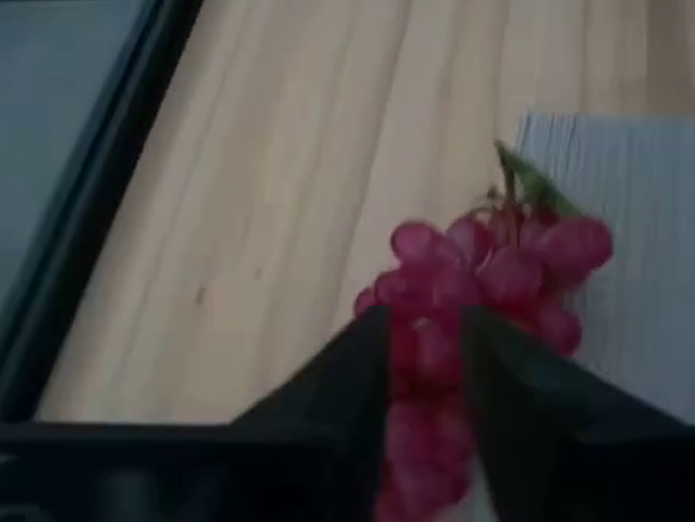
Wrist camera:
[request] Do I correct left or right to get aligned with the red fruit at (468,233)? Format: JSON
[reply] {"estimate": "right"}
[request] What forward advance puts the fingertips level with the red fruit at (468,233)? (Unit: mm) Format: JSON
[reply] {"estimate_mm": 60}
